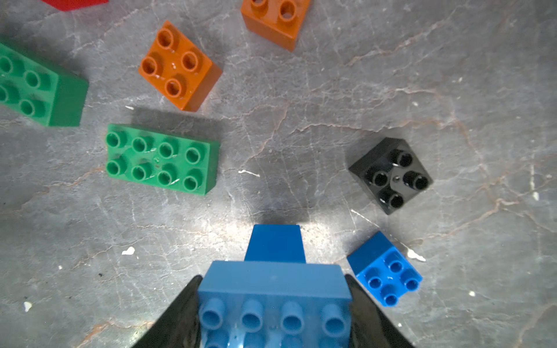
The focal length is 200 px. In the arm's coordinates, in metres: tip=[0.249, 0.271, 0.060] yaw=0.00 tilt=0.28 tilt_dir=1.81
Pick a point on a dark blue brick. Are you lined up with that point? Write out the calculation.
Dark blue brick: at (275, 244)
Going straight down, the gripper lands at: (274, 284)
Offset right in the image ≈ 0.000 m
Offset up in the image ≈ 0.008 m
Image right, in the arm's axes = (cos(yaw), sin(yaw)) = (cos(0.00), sin(0.00)) = (1.000, 0.000)
Image up, in the arm's axes = (-sin(yaw), cos(yaw)) = (0.000, 1.000)
Move = offset right × image right + offset up × image up = 0.000 × (1.000, 0.000) + 0.008 × (0.000, 1.000) = (0.000, 0.008) m
Goal = tip + move = (0.249, 0.271) + (0.000, 0.008) = (0.249, 0.279) m
Distance to move = √(0.000² + 0.008²) = 0.008 m
Lined up (within 0.02 m)? 0.008 < 0.02, so yes
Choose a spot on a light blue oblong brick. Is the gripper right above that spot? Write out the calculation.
Light blue oblong brick: at (274, 279)
Going straight down, the gripper lands at: (274, 284)
Offset right in the image ≈ 0.001 m
Offset up in the image ≈ 0.010 m
Image right, in the arm's axes = (cos(yaw), sin(yaw)) = (cos(0.00), sin(0.00)) = (1.000, 0.000)
Image up, in the arm's axes = (-sin(yaw), cos(yaw)) = (0.000, 1.000)
Move = offset right × image right + offset up × image up = 0.001 × (1.000, 0.000) + 0.010 × (0.000, 1.000) = (0.001, 0.010) m
Goal = tip + move = (0.249, 0.271) + (0.001, 0.010) = (0.250, 0.281) m
Distance to move = √(0.001² + 0.010²) = 0.010 m
Lined up (within 0.02 m)? 0.010 < 0.02, so yes
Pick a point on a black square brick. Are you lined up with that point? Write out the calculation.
Black square brick: at (392, 176)
Going straight down, the gripper lands at: (274, 284)
Offset right in the image ≈ 0.068 m
Offset up in the image ≈ 0.045 m
Image right, in the arm's axes = (cos(yaw), sin(yaw)) = (cos(0.00), sin(0.00)) = (1.000, 0.000)
Image up, in the arm's axes = (-sin(yaw), cos(yaw)) = (0.000, 1.000)
Move = offset right × image right + offset up × image up = 0.068 × (1.000, 0.000) + 0.045 × (0.000, 1.000) = (0.068, 0.045) m
Goal = tip + move = (0.249, 0.271) + (0.068, 0.045) = (0.317, 0.316) m
Distance to move = √(0.068² + 0.045²) = 0.082 m
Lined up (within 0.02 m)? 0.082 ≥ 0.02, so no
